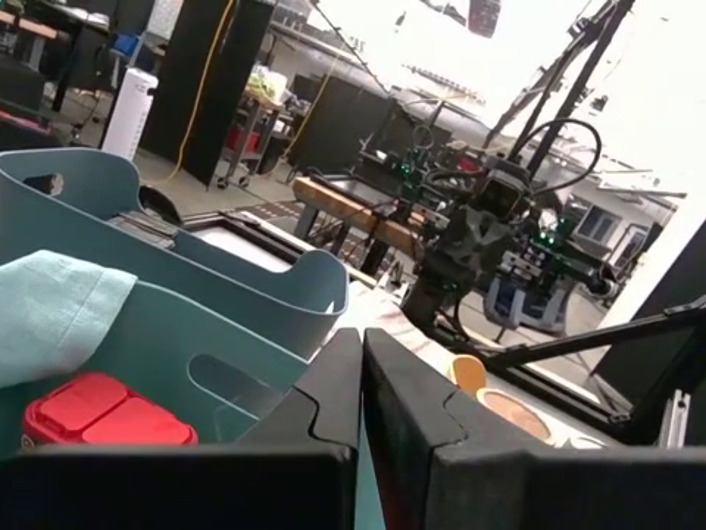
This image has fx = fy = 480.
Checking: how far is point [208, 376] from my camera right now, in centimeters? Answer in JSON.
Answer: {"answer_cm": 26.9}
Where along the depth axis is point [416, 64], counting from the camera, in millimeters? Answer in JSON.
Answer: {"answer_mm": 4463}
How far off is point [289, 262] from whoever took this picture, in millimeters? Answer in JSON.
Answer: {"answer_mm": 797}
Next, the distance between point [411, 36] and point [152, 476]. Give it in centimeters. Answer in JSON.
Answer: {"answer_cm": 491.8}
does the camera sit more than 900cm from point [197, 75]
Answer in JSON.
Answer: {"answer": false}
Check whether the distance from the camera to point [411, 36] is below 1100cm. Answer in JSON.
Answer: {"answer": true}
